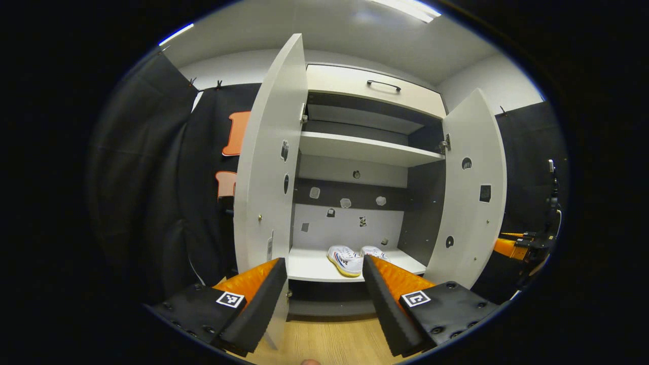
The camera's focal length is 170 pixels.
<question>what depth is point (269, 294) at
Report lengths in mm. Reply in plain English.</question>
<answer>In camera coordinates, point (269, 294) has a depth of 87 millimeters.</answer>
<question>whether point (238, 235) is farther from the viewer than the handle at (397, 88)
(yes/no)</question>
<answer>no</answer>
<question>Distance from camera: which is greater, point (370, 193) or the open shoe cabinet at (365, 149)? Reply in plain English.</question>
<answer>Between point (370, 193) and the open shoe cabinet at (365, 149), the more distant from the lens is point (370, 193).</answer>
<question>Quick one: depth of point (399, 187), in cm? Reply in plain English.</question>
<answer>The camera sees point (399, 187) at a depth of 73.5 centimeters.</answer>
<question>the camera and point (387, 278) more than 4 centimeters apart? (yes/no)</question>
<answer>yes</answer>
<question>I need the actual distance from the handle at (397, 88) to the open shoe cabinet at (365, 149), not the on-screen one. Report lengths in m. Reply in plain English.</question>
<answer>Between the handle at (397, 88) and the open shoe cabinet at (365, 149), the distance is 0.298 meters.</answer>
